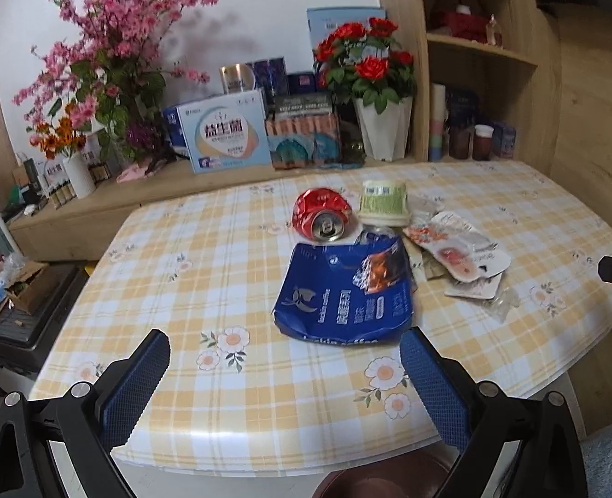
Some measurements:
### Estimate depth: the spot at (290, 351). Round it.
approx. 29cm

### Estimate depth: the spot at (259, 336). Round it.
approx. 31cm

### Estimate depth: the spot at (214, 373). Round it.
approx. 27cm

### Estimate depth: the spot at (359, 372). Round it.
approx. 27cm

### Estimate depth: the spot at (433, 157). Round it.
approx. 76cm

### Estimate depth: the spot at (223, 136). Round it.
approx. 80cm

